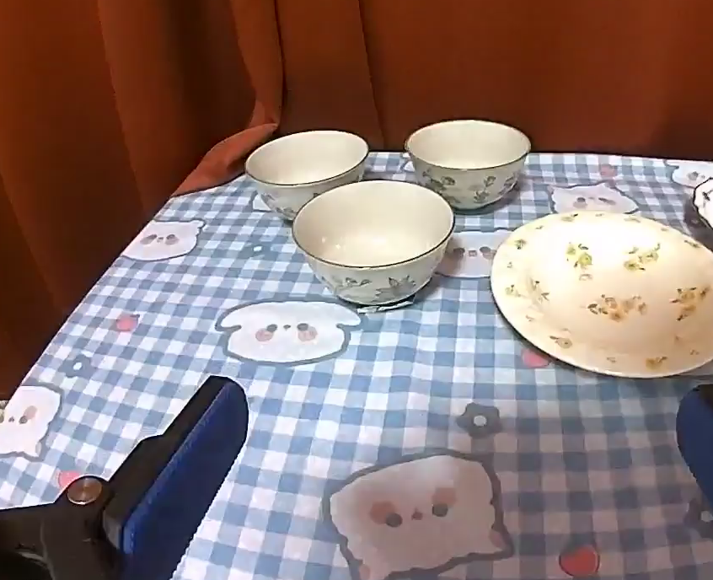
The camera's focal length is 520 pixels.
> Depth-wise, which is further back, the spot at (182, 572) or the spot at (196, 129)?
spot at (196, 129)
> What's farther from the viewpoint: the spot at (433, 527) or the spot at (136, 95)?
spot at (136, 95)
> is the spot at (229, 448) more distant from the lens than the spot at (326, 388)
Nope.
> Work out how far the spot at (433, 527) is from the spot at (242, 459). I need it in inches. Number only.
5.2
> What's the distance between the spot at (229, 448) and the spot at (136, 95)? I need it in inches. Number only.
24.2
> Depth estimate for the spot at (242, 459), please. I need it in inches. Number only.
13.0
